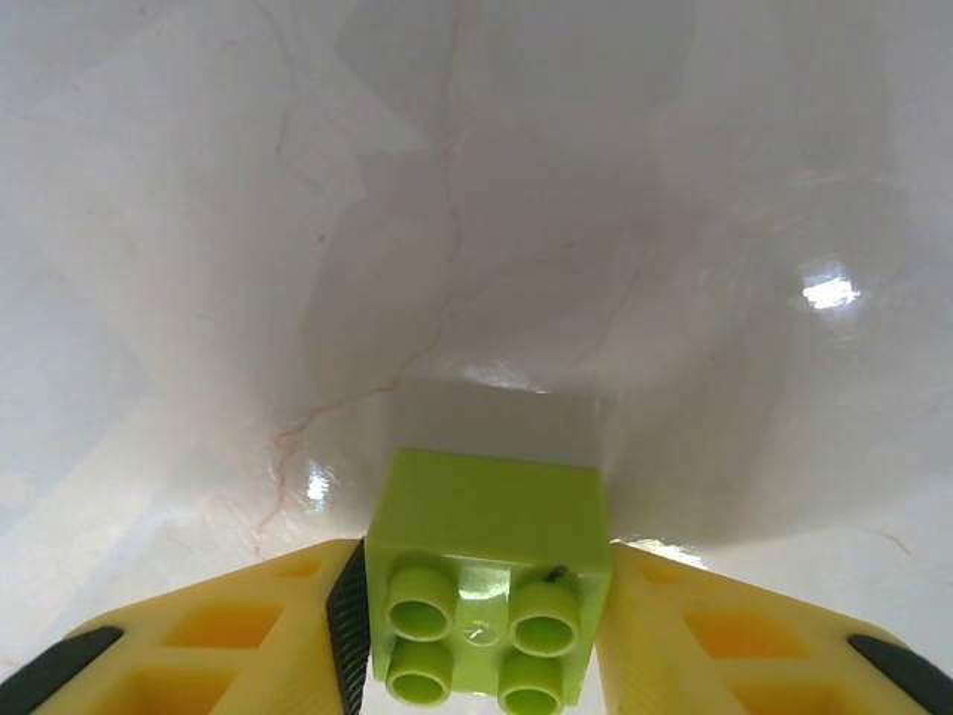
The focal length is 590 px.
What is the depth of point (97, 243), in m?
0.077
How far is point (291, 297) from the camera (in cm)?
7.8
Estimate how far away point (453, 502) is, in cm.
8.1
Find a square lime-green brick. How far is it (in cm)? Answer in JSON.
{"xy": [484, 544], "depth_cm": 7.5}
